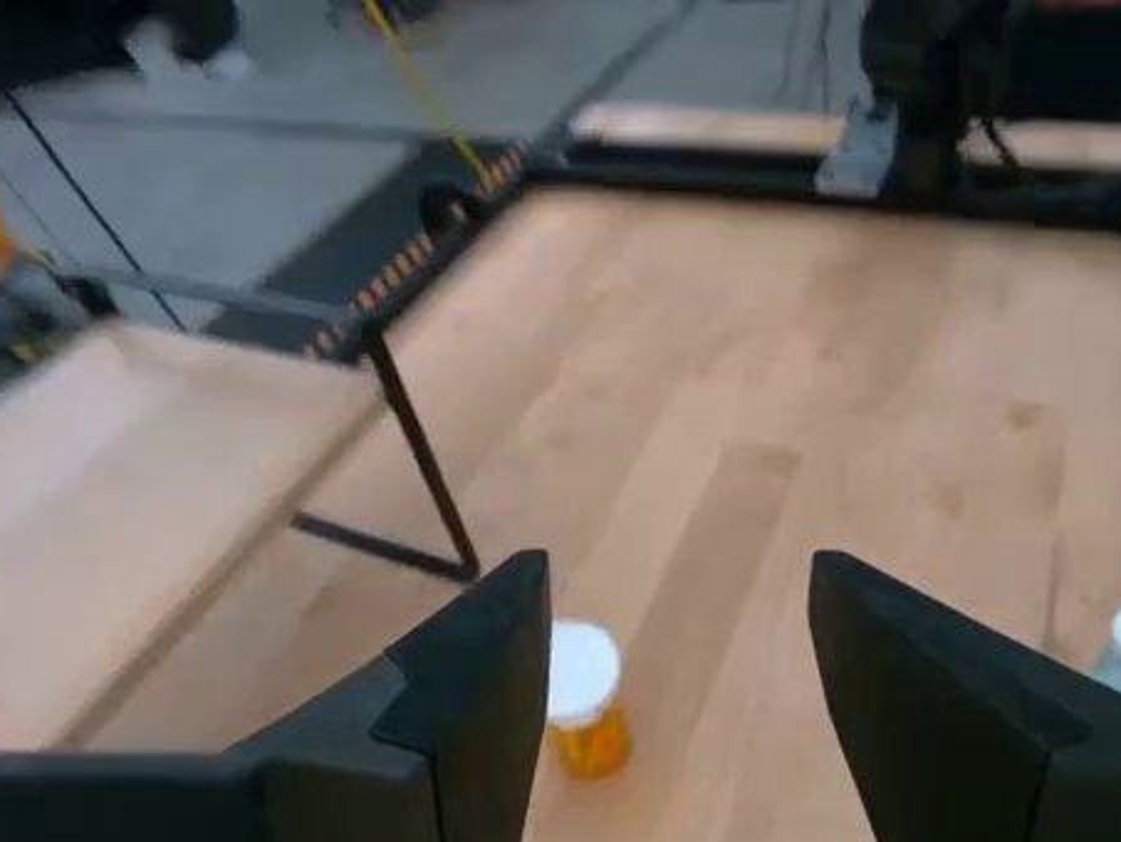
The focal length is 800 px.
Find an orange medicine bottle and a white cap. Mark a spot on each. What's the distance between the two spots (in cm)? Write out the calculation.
Orange medicine bottle: pixel (590, 731), depth ≈ 34.1 cm
White cap: pixel (585, 655), depth ≈ 33.4 cm
Difference across the image ≈ 3.5 cm
Depth difference = 34.1 − 33.4 = 0.7 cm
Total distance = √(difference across the image² + depth difference²) = √(3.5² + 0.7²) = 3.6 cm
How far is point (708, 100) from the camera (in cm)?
287.0
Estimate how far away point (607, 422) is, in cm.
53.5
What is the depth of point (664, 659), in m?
0.401
